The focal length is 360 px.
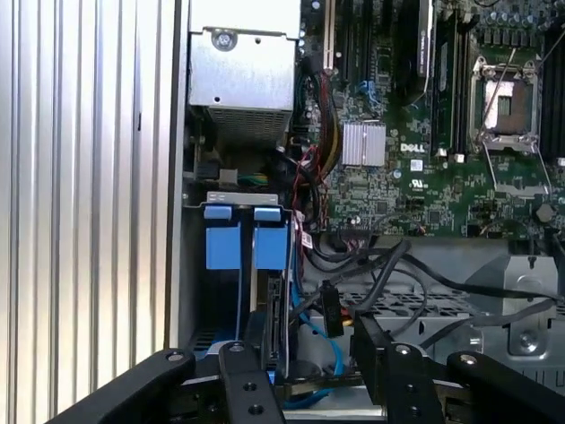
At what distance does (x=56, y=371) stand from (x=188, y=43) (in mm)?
334

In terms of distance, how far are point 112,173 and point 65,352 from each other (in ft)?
0.601

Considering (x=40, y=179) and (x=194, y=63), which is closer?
(x=194, y=63)

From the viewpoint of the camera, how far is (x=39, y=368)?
1.121 feet

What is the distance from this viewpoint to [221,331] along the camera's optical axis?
30.2 centimetres

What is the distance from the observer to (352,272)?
14.68 inches

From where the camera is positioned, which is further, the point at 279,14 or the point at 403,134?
the point at 403,134

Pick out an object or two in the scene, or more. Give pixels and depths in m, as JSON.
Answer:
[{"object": "disk", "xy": [275, 306], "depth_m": 0.228}]

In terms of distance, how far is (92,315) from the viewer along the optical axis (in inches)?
13.77

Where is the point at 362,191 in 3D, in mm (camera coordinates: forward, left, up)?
(371, -84, 21)

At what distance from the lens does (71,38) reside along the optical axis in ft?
1.159

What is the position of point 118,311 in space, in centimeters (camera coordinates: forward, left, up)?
(35.3, 16.4, -10.0)

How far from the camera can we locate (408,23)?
33.0 centimetres

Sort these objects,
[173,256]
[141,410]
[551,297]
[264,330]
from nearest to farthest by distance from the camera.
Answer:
[141,410]
[264,330]
[173,256]
[551,297]

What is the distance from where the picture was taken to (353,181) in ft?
1.211

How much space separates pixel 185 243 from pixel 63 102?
242 millimetres

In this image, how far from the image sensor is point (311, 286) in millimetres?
369

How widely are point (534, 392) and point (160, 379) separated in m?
0.096
